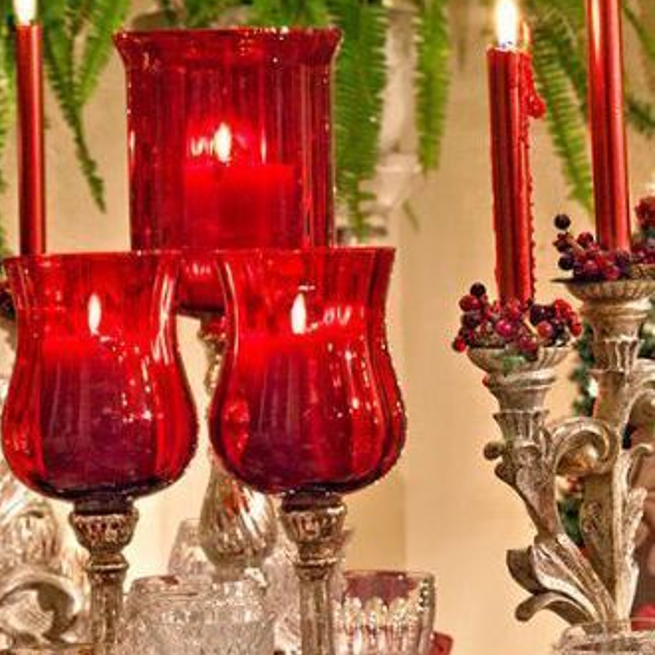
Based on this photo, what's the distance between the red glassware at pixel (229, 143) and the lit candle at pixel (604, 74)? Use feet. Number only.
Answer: 1.5
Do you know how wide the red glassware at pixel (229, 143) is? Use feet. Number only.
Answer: 0.5
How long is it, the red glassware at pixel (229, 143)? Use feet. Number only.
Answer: 0.7
